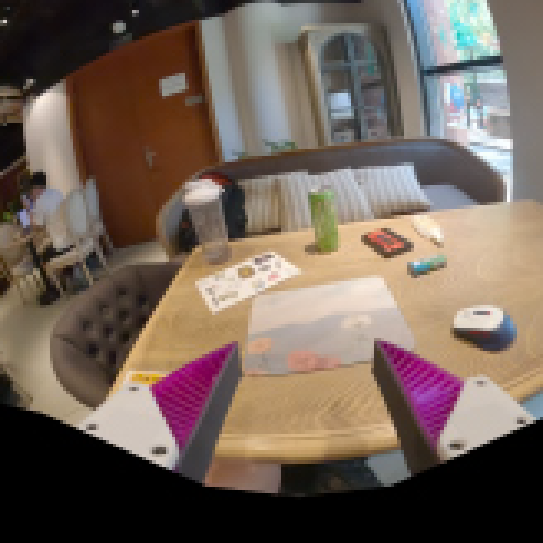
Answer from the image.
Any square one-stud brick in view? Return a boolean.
False
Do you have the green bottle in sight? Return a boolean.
True
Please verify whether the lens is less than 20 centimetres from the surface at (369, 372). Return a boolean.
False
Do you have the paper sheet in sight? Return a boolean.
True
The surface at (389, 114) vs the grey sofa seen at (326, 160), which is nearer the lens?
The grey sofa seen at (326, 160).
